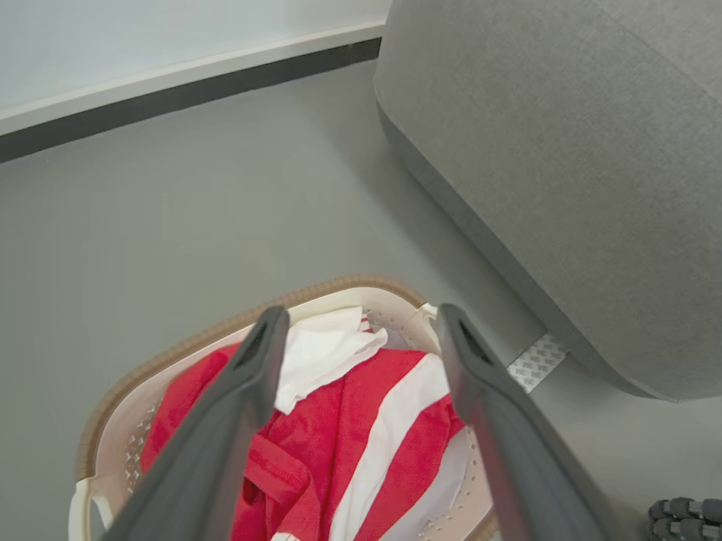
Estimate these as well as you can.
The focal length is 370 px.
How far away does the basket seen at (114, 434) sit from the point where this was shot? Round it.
Approximately 26 centimetres
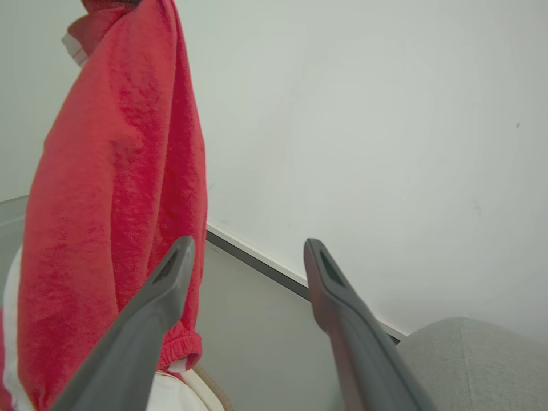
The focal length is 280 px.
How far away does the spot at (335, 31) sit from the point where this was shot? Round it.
Approximately 62 centimetres
